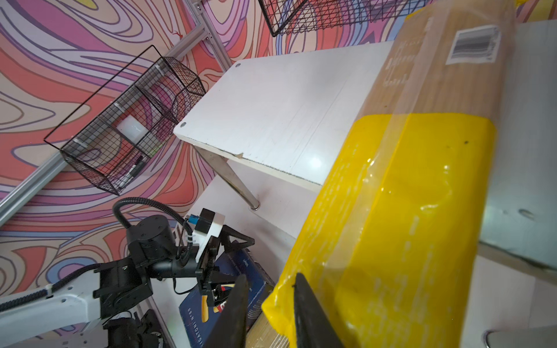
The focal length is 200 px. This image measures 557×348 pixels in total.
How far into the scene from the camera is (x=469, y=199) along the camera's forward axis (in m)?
0.093

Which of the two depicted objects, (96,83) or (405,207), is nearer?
(405,207)

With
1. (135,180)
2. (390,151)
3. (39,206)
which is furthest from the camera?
(135,180)

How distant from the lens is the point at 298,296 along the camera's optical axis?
78mm

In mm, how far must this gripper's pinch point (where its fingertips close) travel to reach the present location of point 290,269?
17

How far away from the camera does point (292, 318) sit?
8.7cm

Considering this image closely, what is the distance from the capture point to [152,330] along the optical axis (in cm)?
52.7

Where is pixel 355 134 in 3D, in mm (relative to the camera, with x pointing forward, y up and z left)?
(144, 27, -65)

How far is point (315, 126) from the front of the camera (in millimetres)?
202

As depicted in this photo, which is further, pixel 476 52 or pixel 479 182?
pixel 476 52

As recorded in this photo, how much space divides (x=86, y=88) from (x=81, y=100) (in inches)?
1.31

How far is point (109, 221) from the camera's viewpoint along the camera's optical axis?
632mm

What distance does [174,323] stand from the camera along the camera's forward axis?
0.523 metres

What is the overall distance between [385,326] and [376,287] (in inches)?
0.51

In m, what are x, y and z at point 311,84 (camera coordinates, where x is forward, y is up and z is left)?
(0.248, 0.107, -0.056)

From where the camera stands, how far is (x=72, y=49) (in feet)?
1.552

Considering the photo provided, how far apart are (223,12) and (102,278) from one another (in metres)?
0.704

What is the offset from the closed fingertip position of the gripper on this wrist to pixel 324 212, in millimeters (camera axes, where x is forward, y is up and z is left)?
(22, 29, -35)

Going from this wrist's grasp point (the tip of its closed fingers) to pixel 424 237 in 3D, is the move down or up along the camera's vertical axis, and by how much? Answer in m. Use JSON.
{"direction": "up", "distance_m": 0.023}

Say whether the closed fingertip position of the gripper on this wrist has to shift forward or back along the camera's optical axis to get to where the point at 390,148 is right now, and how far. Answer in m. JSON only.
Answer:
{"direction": "forward", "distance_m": 0.025}

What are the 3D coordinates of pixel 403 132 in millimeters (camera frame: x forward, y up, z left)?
(121, 24, -85)

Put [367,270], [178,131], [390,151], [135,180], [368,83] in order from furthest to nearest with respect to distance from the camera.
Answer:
[135,180]
[178,131]
[368,83]
[390,151]
[367,270]

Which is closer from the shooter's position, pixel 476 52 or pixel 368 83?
pixel 476 52

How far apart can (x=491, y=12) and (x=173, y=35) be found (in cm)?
71.8

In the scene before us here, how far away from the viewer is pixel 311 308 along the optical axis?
0.229 feet

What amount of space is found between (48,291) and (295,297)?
1.420 ft

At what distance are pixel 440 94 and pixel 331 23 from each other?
420 millimetres
